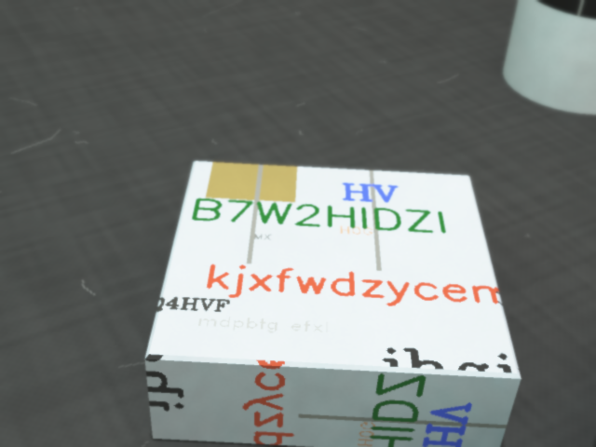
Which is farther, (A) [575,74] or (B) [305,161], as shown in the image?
(A) [575,74]

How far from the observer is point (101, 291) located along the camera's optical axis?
232mm

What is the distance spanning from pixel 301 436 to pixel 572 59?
0.20 metres

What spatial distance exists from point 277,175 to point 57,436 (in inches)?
3.63

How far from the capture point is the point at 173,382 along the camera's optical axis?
0.588 feet

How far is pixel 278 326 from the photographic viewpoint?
18.4 centimetres

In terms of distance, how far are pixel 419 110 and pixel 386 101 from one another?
0.01 m

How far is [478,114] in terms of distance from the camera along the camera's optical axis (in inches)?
12.88

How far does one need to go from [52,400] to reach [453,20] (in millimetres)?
287

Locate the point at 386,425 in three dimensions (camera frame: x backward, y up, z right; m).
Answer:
(-0.186, -0.046, 0.020)

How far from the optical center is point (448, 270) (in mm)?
202

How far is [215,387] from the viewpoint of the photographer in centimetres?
18.0

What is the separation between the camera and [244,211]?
21.8 cm

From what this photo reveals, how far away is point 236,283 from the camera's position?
0.639 feet

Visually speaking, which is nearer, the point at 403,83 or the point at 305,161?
the point at 305,161

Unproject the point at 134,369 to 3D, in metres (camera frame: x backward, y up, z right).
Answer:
(-0.209, -0.038, -0.042)

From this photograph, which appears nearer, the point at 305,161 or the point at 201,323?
the point at 201,323
